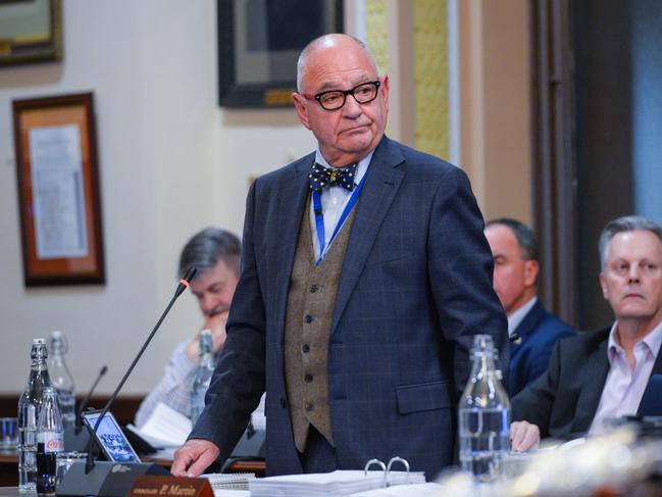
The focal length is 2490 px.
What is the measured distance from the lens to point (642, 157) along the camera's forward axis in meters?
10.1

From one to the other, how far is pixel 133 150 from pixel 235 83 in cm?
59

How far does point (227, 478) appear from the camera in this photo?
509 cm

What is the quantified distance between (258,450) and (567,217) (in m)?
3.28

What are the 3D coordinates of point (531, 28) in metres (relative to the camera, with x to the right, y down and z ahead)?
(0.85, -0.93, 10.55)

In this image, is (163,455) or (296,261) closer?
(296,261)

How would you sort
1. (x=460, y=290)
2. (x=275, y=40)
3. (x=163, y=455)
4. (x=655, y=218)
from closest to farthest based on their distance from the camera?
(x=460, y=290) < (x=163, y=455) < (x=655, y=218) < (x=275, y=40)

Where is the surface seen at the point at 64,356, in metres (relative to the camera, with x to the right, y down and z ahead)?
(-1.31, 0.53, 12.28)

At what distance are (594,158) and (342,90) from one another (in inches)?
201

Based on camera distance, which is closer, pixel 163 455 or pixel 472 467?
pixel 472 467

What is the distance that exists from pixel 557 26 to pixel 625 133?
0.60 meters

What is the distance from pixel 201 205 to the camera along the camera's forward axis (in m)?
12.2

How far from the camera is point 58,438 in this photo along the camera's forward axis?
5640 millimetres

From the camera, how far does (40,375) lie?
604 cm

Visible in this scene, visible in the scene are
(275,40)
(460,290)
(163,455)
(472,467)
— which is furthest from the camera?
(275,40)

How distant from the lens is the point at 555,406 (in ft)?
26.5

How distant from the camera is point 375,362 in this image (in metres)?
5.26

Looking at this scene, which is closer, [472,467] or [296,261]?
[472,467]

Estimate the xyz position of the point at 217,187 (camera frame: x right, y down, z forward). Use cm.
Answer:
(-56, -30, 1230)

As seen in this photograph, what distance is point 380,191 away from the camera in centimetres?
547

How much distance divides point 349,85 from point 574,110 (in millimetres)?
5197

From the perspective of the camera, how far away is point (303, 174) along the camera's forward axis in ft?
19.0

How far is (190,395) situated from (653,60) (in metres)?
2.32
